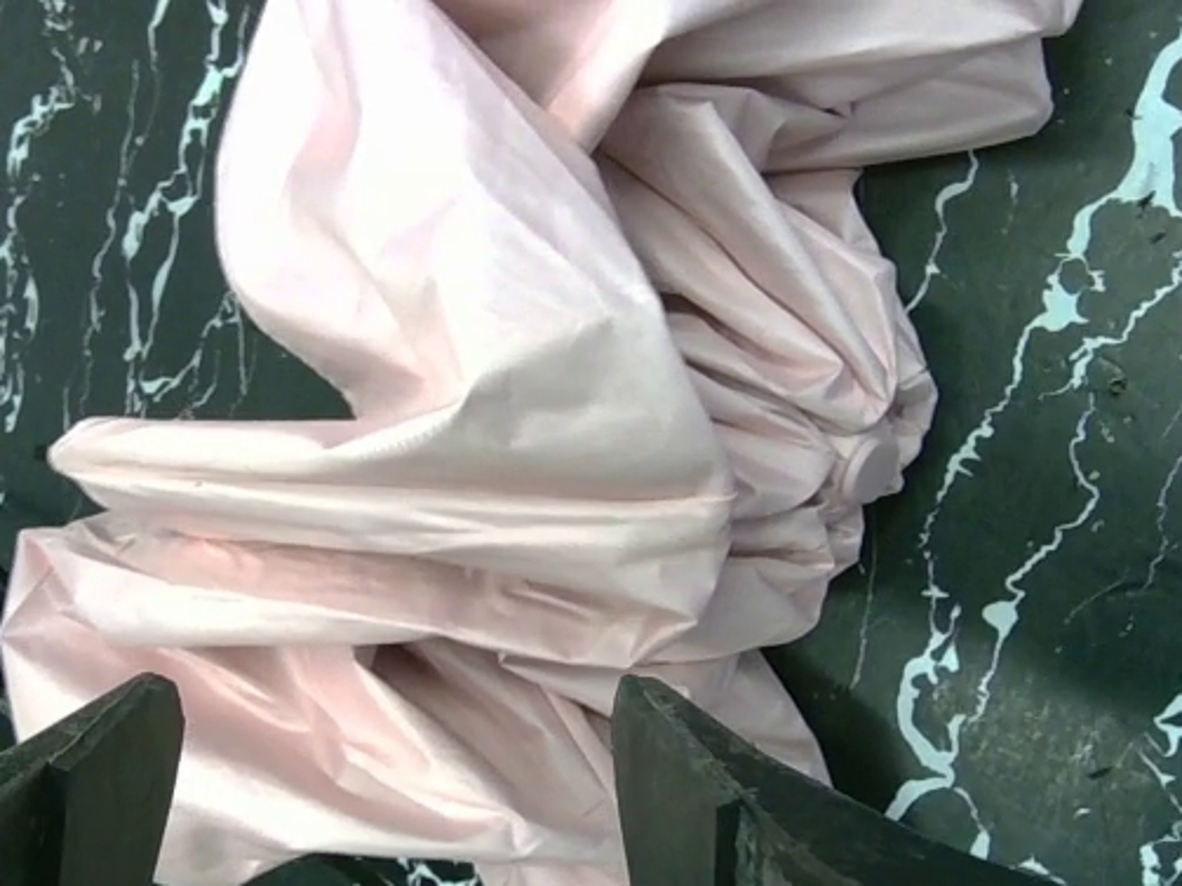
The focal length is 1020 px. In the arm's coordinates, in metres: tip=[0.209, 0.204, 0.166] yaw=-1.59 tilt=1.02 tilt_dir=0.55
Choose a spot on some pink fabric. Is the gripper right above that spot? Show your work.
Pink fabric: pixel (548, 245)
Spot straight below the gripper: (638, 641)
Gap right in the image ≈ 0.011 m (as if seen from straight overhead; perspective puts the point's pixel left of the landing spot)
Gap up in the image ≈ 0.066 m
Image right, in the arm's axes = (cos(yaw), sin(yaw)) = (cos(-1.59), sin(-1.59)) = (-0.019, -1.000)
Image up, in the arm's axes = (-sin(yaw), cos(yaw)) = (1.000, -0.019)
Move = gap right × image right + gap up × image up = 0.011 × (-0.019, -1.000) + 0.066 × (1.000, -0.019) = (0.066, -0.012) m
Goal = tip + move = (0.209, 0.204) + (0.066, -0.012) = (0.275, 0.192) m
Distance to move = √(0.066² + (-0.012)²) = 0.067 m
Lined up (within 0.02 m)? 0.067 ≥ 0.02, so no
